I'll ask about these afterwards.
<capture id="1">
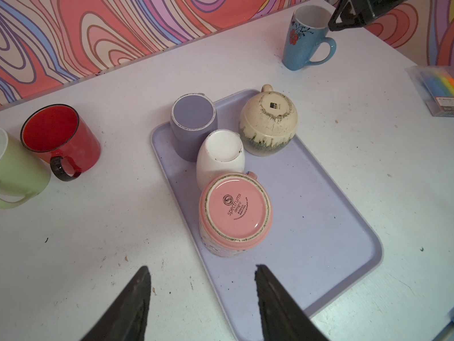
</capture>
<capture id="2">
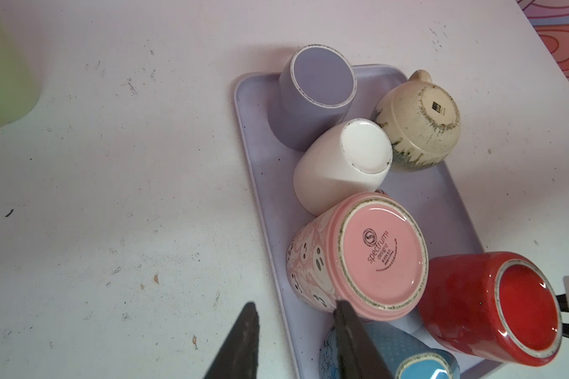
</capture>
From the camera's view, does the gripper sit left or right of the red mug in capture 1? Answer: Right
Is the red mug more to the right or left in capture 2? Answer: Right
